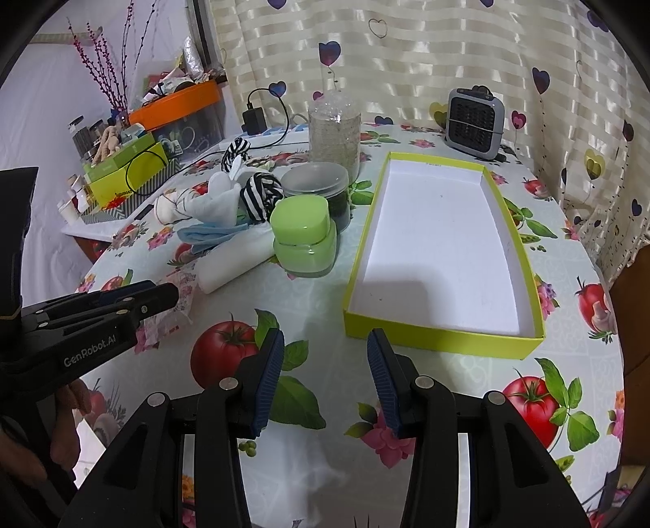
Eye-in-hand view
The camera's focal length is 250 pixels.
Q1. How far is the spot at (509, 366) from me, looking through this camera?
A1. 14.2 cm

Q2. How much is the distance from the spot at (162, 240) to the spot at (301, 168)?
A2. 23.8 cm

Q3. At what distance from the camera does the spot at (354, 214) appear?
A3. 28.9 cm

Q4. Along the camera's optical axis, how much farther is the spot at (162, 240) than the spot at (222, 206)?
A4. 8.3 cm

